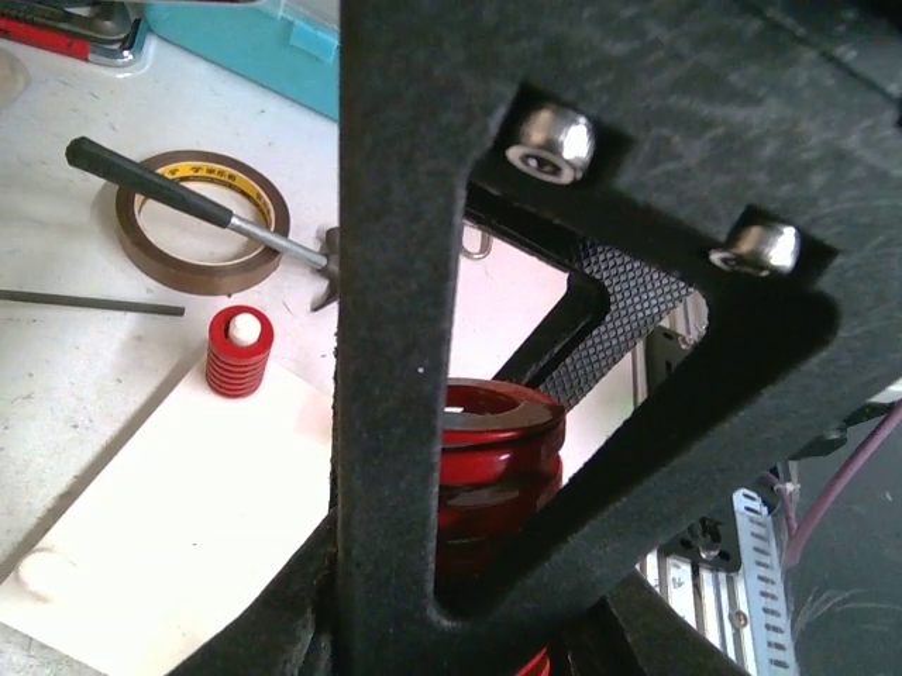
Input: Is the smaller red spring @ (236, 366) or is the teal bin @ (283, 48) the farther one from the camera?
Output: the teal bin
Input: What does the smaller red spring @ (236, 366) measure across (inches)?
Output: 1.0 inches
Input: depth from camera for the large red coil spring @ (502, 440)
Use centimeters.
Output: 7.9 centimeters
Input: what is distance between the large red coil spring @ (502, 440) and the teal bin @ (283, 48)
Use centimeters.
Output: 40.1 centimeters
